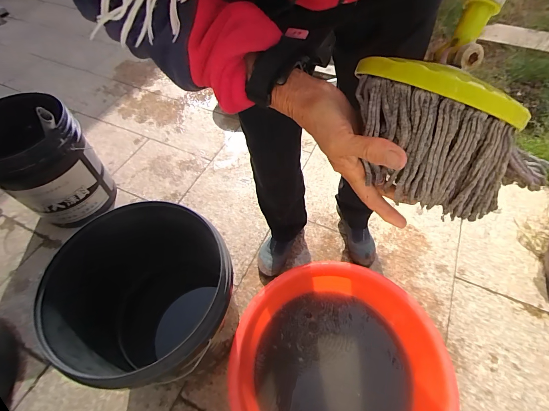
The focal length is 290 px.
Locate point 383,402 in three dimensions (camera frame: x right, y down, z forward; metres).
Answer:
(0.247, 0.448, 0.657)

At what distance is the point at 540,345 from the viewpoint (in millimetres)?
760

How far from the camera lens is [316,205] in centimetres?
106.3

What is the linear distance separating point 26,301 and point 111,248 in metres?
0.36

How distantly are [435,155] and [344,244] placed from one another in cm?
74.1

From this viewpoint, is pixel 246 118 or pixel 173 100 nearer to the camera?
pixel 246 118

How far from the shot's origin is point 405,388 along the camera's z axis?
26.17 inches

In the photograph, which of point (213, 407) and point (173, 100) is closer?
point (213, 407)

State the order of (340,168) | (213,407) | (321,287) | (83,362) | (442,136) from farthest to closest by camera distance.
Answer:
(321,287)
(213,407)
(83,362)
(340,168)
(442,136)

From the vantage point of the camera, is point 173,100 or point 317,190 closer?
point 317,190

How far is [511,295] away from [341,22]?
91.8 cm

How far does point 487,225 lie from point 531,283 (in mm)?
209

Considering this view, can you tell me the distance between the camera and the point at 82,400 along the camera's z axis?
659 millimetres

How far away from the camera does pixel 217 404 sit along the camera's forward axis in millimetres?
681

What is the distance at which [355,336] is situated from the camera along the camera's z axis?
2.448 ft

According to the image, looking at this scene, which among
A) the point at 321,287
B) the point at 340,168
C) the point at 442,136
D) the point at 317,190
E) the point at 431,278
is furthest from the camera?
the point at 317,190

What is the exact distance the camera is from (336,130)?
24.8 centimetres

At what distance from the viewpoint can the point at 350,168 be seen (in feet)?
0.91

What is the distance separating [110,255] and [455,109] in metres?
0.67

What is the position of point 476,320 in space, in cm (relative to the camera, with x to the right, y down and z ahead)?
(56.6, 32.3, 80.9)

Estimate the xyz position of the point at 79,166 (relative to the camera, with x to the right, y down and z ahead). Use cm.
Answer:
(-58.2, -11.7, 85.9)

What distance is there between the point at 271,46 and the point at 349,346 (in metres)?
0.71

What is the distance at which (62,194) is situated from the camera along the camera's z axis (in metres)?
0.84
